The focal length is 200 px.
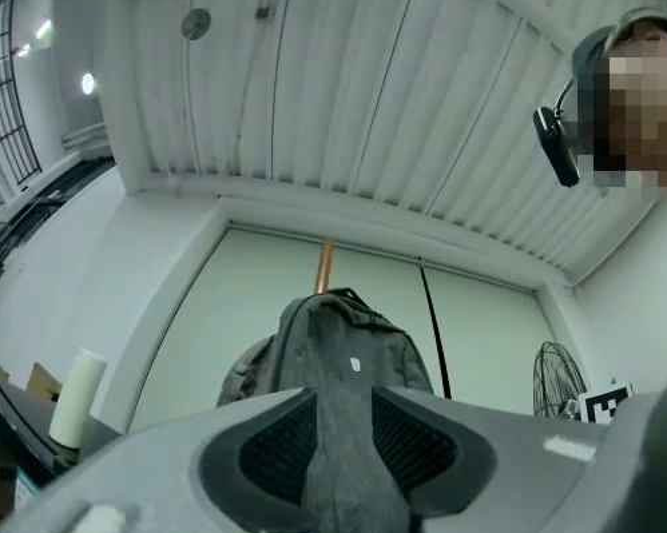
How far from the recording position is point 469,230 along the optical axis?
1.83 meters

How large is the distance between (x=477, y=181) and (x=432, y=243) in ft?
2.29

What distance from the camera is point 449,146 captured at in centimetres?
134.4

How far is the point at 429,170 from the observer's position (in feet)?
4.95

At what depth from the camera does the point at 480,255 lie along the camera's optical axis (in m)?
1.71

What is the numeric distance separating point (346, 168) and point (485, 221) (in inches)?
57.08

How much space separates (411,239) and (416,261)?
21.0 centimetres

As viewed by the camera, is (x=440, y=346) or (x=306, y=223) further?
(x=306, y=223)

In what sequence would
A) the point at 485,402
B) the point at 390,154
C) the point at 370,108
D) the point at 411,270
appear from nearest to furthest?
the point at 485,402, the point at 370,108, the point at 390,154, the point at 411,270

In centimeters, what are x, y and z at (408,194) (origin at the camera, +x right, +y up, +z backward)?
(65.2, 64.9, -168.9)

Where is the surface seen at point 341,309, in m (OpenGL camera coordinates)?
(0.014, -0.074, -0.342)

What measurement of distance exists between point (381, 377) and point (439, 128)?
1.72m

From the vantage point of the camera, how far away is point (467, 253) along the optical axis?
170.8 cm

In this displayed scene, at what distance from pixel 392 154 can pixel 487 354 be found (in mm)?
1716

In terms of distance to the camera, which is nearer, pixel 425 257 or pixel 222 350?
pixel 222 350

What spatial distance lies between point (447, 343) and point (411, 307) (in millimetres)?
368

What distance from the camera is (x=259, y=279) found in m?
1.35

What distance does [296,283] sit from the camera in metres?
1.38

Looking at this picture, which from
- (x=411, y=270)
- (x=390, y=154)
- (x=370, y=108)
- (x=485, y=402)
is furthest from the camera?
(x=411, y=270)

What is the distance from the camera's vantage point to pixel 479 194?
155.6 cm

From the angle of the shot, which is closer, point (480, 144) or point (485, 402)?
point (485, 402)

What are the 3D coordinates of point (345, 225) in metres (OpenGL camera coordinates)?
(0.098, 0.345, -1.661)

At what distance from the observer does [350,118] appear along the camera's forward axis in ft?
4.34
